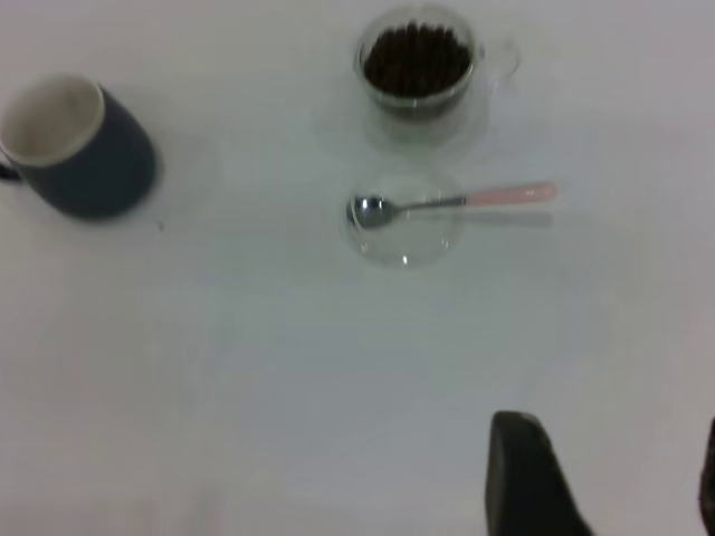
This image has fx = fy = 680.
What's the depth to the spot at pixel column 429, row 379? In mm, please. 456 millimetres
Now determine: the spoon at column 448, row 203 or the spot at pixel column 684, row 396, which is farther from the camera? The spoon at column 448, row 203
From where the camera stands, is the spot at pixel column 203, row 35 or the spot at pixel column 442, row 277 closer? The spot at pixel column 442, row 277
Camera distance of the spot at pixel column 703, row 91? In mm, please. 512 millimetres
what is distance of the spot at pixel column 585, row 187 to the camera
In mm, please. 495 millimetres
Say the depth of the spot at pixel column 240, row 108. In mm, please. 566 millimetres
How far off is the spot at pixel column 240, row 108 from the spoon at column 448, row 203? In mm, please. 195 millimetres
